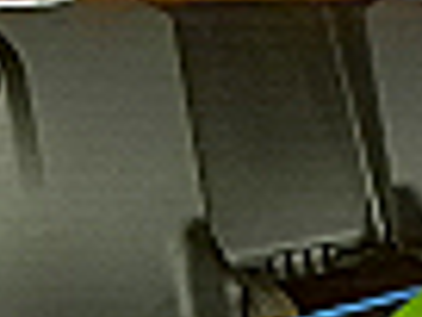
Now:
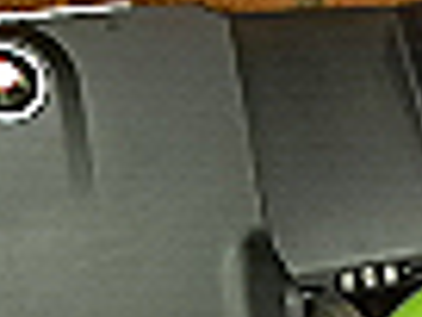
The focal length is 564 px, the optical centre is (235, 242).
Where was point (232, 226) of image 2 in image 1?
[176, 218]
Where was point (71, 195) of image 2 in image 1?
[20, 189]
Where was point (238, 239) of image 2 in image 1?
[181, 229]
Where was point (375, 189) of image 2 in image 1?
[306, 180]
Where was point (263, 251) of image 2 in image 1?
[202, 240]
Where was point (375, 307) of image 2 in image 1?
[307, 296]
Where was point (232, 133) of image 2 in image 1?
[176, 129]
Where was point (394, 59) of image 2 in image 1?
[326, 55]
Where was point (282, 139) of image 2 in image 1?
[221, 132]
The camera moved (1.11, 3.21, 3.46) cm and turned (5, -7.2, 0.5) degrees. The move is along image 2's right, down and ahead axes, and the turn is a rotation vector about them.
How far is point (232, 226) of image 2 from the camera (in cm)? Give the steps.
In image 1: (176, 218)
Lens distortion: small
Corrected for the turn = (176, 218) rotated by (-5, 7.2, -0.5) degrees = (247, 268)
Disparity in y = 268 - 226 = 42 px
Pixels from centre = 268 - 242 = 26 px
Depth = (focal length * move down - pixels from centre * move ahead) / disparity = (564 * 3.21 - 26 * 3.46) / 42 = (1810.44 - 89.96) / 42 = 1720.48 / 42 = 41.0 cm
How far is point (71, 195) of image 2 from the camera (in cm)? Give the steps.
In image 1: (20, 189)
Lens distortion: small
Corrected for the turn = (20, 189) rotated by (-5, 7.2, -0.5) degrees = (98, 241)
Disparity in y = 241 - 195 = 46 px
Pixels from centre = 241 - 242 = -1 px
Depth = (focal length * move down - pixels from centre * move ahead) / disparity = (564 * 3.21 - (-1) * 3.46) / 46 = (1810.44 - (-3.46)) / 46 = 1813.9 / 46 = 39.4 cm
